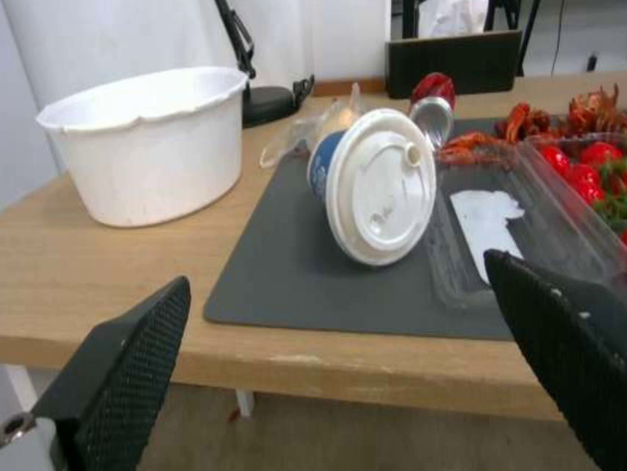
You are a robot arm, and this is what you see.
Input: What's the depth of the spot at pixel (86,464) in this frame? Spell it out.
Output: three inches
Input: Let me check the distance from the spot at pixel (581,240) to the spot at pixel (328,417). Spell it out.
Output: thirty-eight inches
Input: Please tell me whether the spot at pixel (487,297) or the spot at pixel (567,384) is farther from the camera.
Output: the spot at pixel (487,297)
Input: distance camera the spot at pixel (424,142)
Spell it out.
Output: eleven inches
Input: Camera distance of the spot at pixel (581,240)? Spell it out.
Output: ten inches
